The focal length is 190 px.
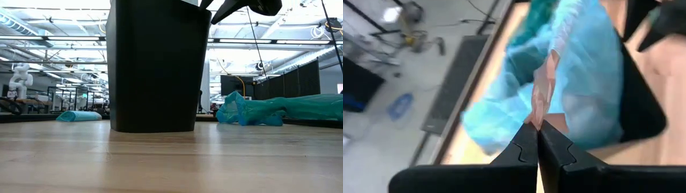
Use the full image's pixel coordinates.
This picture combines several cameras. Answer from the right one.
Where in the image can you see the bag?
(577, 77)

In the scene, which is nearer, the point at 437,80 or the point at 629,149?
the point at 629,149

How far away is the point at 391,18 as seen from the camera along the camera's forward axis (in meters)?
2.575

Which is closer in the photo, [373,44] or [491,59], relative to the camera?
[491,59]

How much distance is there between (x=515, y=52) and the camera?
33.2 cm

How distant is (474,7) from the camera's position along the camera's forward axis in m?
2.381

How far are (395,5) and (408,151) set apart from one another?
7.804ft

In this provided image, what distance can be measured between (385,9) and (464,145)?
3.350 m

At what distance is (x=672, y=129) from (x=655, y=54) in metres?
0.208

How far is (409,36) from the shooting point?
2583 millimetres

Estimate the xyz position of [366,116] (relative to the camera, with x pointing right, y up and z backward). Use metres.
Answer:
(-1.680, -0.232, -2.147)

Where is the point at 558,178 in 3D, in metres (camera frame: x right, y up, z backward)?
(0.015, -0.028, -0.064)

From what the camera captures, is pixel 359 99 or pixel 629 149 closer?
pixel 629 149

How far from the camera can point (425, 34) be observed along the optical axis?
2.503 metres

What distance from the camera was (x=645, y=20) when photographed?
28.3cm

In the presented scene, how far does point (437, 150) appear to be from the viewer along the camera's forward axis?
574 mm

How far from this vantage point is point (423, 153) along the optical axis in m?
1.640

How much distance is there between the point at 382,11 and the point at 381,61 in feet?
3.483
